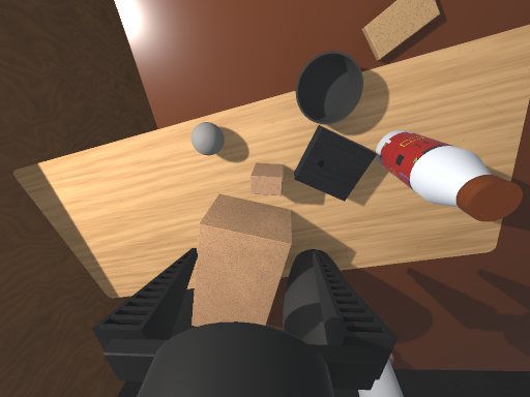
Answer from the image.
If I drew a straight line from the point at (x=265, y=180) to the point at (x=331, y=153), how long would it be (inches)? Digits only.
3
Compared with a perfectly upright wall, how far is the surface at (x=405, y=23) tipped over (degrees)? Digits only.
90
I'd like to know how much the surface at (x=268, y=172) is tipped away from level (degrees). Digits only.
89
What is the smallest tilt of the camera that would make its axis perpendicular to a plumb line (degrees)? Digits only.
64
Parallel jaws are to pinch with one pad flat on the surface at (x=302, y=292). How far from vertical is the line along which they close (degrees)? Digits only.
88
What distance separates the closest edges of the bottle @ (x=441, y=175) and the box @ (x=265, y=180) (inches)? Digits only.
5
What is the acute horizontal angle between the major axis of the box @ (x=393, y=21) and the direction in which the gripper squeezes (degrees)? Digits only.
38
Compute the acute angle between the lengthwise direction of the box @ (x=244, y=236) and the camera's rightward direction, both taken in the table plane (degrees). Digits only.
79
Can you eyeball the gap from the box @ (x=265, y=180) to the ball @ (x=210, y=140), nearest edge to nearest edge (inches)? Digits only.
2
